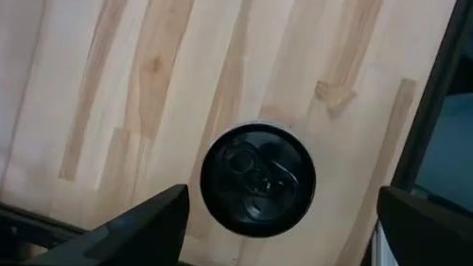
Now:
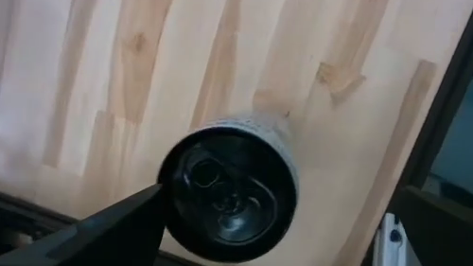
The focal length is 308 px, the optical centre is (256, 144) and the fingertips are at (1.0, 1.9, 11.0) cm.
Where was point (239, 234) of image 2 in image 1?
[266, 214]
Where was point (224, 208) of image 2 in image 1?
[256, 191]
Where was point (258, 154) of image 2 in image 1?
[285, 147]
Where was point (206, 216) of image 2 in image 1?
[243, 198]
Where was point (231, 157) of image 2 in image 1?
[263, 149]
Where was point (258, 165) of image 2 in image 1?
[285, 156]
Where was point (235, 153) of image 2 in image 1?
[266, 146]
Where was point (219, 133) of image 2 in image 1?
[253, 129]
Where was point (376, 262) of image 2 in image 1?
[375, 262]
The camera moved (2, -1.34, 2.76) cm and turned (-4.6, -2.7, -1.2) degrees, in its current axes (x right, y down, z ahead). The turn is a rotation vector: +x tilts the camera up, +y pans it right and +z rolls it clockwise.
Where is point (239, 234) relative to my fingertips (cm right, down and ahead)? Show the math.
Same point in image 1: (266, 214)
Lens distortion: small
Without the rotation = (266, 214) rotated by (4.6, 2.7, 1.2) degrees = (279, 189)
Shift in y = 189 − 234 = -45 px
Pixels from centre = 189 − 144 = 45 px
Depth = (focal length × move down − pixels from centre × move ahead) / shift = (308 × (-1.34) − 45 × 2.76) / (-45) = (-412.72 − 124.2) / (-45) = -536.92 / (-45) = 11.9 cm
Right of the camera = (x − centre x) × depth / focal length = (239 − 256) × 11.9 / 308 = -0.7 cm
Down from the camera = (y − centre y) × depth / focal length = (234 − 144) × 11.9 / 308 = 3.5 cm
From the fingertips = (right, down, depth) − fingertips = (-0.7, 3.5, 11.9) − (1.0, 1.9, 11.0) = (-1.7, 1.6, 0.9) cm
Would the fingertips close on that exact spot? maybe
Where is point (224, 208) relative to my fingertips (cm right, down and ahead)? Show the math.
Same point in image 1: (256, 191)
Lens distortion: small
Without the rotation = (256, 191) rotated by (4.6, 2.7, 1.2) degrees = (270, 166)
Shift in x = 270 − 224 = 46 px
Pixels from centre = 270 − 256 = 14 px
Depth = (focal length × move right − pixels from centre × move ahead) / shift = (308 × 2 − 14 × 2.76) / 46 = (616 − 38.64) / 46 = 577.36 / 46 = 12.6 cm
Right of the camera = (x − centre x) × depth / focal length = (224 − 256) × 12.6 / 308 = -1.3 cm
Down from the camera = (y − centre y) × depth / focal length = (208 − 144) × 12.6 / 308 = 2.6 cm
From the fingertips = (right, down, depth) − fingertips = (-1.3, 2.6, 12.6) − (1.0, 1.9, 11.0) = (-2.3, 0.7, 1.6) cm
Would the fingertips close on that exact spot? maybe
